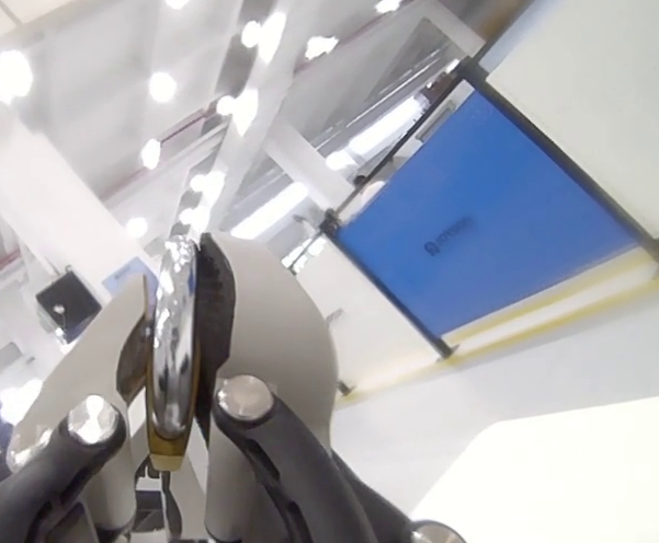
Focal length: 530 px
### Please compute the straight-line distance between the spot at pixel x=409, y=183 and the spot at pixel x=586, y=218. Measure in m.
0.81m

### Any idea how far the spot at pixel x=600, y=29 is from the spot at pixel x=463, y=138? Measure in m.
0.70m

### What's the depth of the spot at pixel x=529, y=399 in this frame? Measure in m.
2.35m

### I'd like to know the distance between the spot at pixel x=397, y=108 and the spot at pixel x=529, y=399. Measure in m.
5.89m

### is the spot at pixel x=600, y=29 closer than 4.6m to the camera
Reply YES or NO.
YES

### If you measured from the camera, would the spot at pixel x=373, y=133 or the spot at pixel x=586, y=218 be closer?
the spot at pixel x=586, y=218

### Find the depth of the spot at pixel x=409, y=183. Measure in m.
2.98m

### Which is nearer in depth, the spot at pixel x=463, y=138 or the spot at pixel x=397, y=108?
the spot at pixel x=463, y=138

